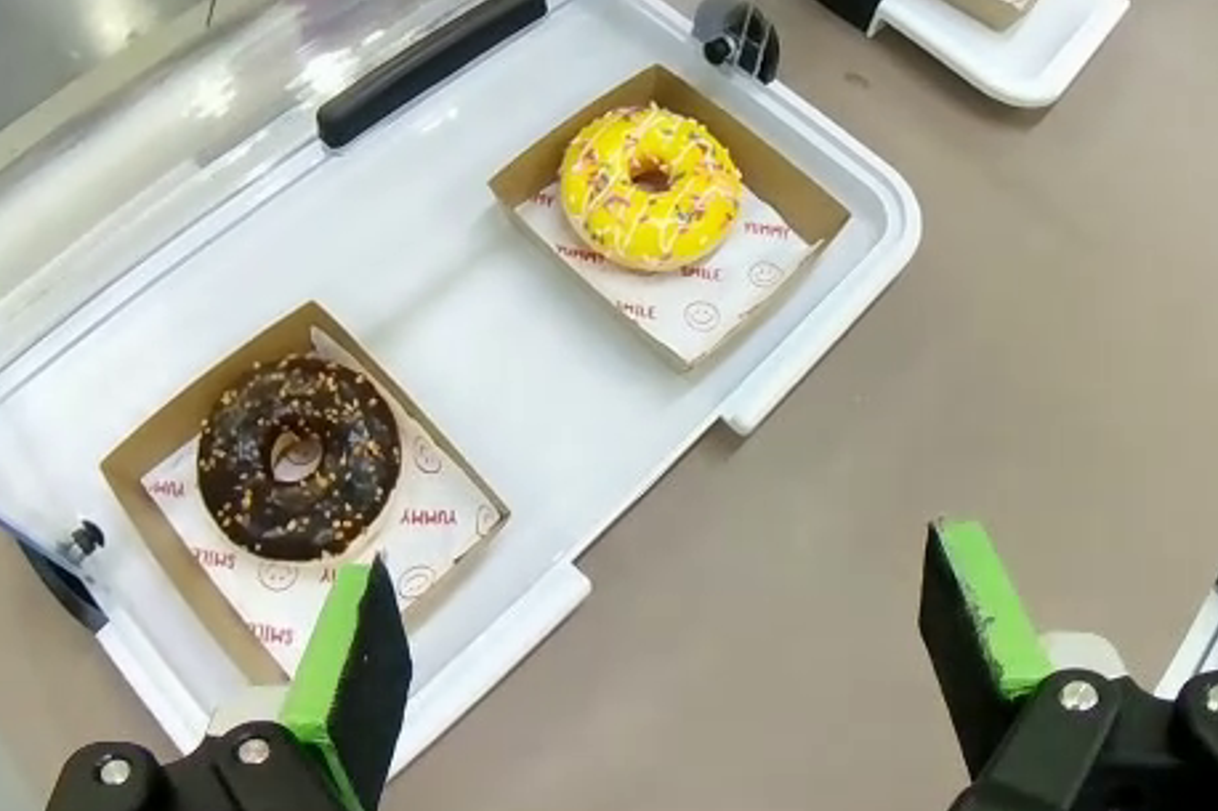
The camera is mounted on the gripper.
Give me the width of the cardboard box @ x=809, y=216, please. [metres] ~0.145 metres.
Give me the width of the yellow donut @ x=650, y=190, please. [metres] ~0.091 metres.
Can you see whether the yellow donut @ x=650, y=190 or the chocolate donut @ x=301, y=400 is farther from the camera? The yellow donut.
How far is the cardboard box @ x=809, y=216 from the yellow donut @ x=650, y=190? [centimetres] ~8.7 centimetres.
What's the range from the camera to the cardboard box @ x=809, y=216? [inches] ~20.1 inches.
